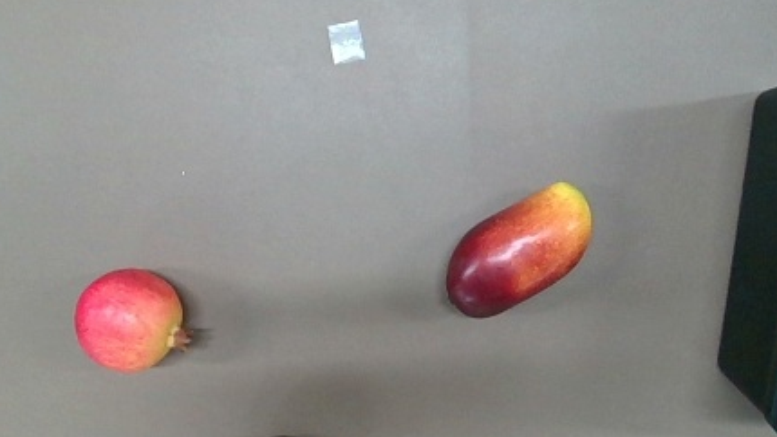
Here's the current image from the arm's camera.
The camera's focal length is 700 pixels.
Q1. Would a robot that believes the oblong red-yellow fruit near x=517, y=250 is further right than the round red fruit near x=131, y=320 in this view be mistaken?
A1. no

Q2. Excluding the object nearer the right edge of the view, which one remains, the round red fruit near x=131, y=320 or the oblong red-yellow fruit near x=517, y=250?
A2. the round red fruit

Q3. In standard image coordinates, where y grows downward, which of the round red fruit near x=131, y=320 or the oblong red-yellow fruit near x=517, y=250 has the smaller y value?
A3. the oblong red-yellow fruit

